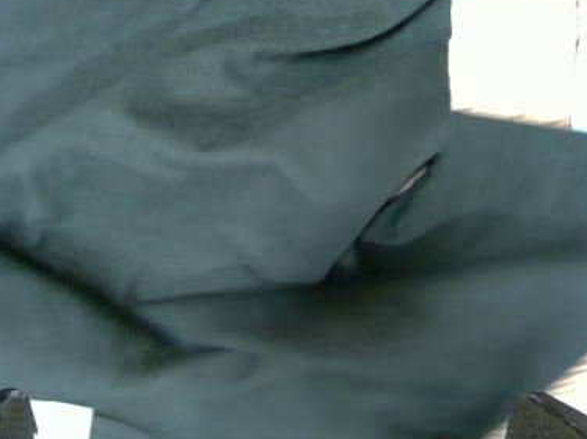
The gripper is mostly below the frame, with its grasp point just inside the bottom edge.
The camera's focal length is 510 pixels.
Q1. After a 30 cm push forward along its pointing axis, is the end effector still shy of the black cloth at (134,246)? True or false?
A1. false

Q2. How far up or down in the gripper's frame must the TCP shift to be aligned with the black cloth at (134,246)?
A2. down 6 cm

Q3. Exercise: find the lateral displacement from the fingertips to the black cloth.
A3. left 8 cm

